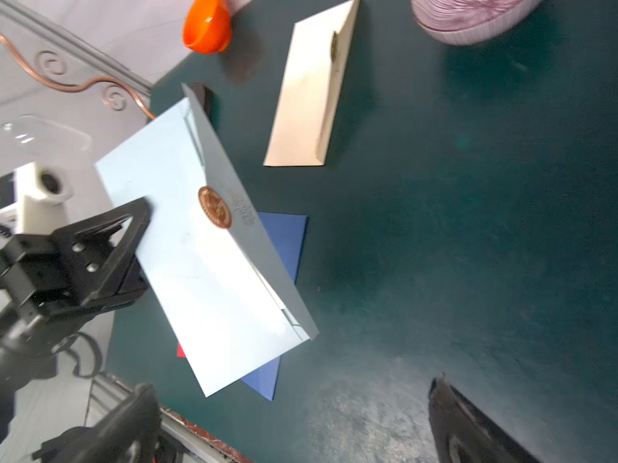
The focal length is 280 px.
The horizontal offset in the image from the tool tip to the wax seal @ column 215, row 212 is 5.2 centimeters to the left.
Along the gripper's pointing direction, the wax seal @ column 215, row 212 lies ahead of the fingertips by 11.8 centimeters.
